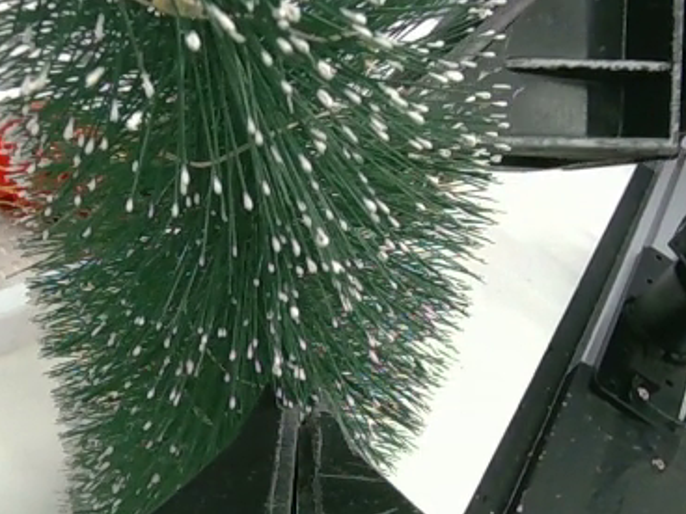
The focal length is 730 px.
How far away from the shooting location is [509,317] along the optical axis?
0.570 metres

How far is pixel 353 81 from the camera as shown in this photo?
137 mm

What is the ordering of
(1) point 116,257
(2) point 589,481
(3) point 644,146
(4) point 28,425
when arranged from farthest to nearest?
(2) point 589,481 > (4) point 28,425 > (3) point 644,146 > (1) point 116,257

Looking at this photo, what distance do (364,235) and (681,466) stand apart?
0.470 metres

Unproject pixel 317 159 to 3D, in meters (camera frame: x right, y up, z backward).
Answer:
(-0.005, 0.018, -0.137)

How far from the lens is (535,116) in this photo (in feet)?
0.695

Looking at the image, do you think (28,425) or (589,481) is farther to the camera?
(589,481)

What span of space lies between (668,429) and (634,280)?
143 millimetres

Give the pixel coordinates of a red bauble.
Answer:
[6,161]

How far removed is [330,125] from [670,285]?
49.8 cm

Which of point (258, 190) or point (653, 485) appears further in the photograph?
point (653, 485)

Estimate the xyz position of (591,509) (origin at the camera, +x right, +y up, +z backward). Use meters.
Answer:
(0.162, -0.165, -0.474)

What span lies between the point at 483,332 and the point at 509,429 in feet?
0.260

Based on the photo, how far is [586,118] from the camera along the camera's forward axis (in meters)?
0.219

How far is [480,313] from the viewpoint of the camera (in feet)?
1.840

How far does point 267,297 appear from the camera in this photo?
141 millimetres

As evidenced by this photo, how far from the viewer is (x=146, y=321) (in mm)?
152

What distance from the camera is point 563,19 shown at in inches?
8.51
